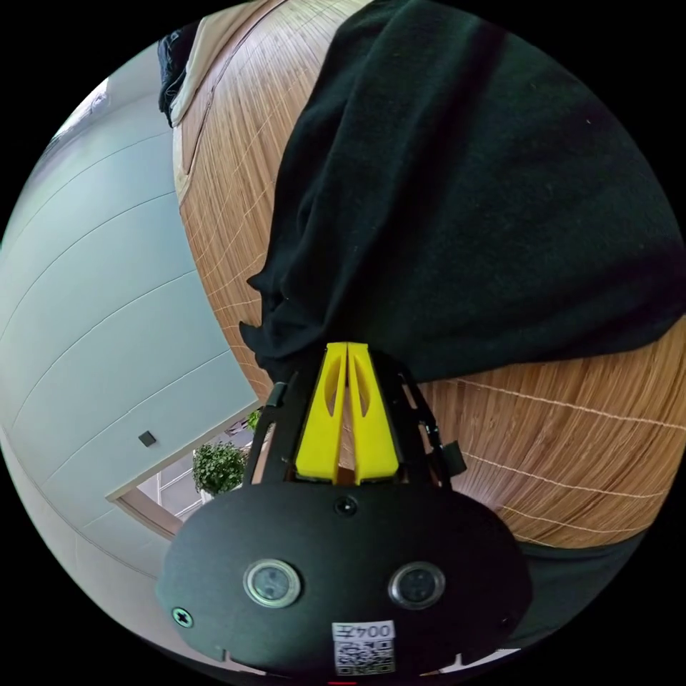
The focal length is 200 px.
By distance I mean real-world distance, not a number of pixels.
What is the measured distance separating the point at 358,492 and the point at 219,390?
172.0cm

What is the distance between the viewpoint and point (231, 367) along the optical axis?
1.432 metres

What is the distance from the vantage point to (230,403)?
1469mm

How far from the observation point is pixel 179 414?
3.910 ft

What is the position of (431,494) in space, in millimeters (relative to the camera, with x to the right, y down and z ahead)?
(24, 42, 46)

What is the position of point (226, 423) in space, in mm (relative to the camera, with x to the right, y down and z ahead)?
(-1023, 638, 1455)

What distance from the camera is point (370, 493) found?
0.048m

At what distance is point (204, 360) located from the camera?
127.6 centimetres

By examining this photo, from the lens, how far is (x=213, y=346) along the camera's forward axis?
1300 mm

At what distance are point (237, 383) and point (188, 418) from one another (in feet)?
1.684

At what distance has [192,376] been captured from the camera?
48.59 inches

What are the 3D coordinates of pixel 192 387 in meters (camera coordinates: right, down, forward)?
(-1.176, 0.303, 1.244)

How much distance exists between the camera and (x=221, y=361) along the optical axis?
54.12 inches

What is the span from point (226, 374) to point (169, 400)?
0.508 meters

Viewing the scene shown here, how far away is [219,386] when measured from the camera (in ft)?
4.553
